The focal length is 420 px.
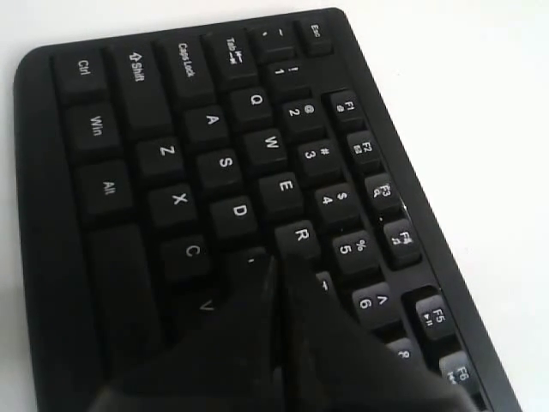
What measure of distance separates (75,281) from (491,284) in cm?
15.9

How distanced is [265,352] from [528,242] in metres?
0.17

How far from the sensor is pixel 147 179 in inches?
5.77

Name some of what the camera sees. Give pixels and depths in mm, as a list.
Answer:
- keyboard (111, 137): 150 mm

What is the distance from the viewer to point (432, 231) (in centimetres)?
16.1

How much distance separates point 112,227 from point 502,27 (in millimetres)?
225

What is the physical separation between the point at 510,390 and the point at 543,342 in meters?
0.04

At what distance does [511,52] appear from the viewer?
228mm

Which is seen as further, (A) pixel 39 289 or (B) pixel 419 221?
(B) pixel 419 221

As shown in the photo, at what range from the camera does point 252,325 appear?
7.7cm

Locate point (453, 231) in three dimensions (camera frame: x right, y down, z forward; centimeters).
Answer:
(7.7, 1.8, 18.3)

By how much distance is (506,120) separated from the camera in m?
0.21

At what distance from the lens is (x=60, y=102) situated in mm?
155

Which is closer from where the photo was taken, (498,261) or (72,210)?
(72,210)

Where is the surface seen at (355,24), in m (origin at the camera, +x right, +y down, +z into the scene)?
(0.041, -0.082, 0.213)

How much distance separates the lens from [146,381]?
5.5 cm

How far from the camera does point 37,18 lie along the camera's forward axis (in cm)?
18.0

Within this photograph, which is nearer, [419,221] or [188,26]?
[419,221]
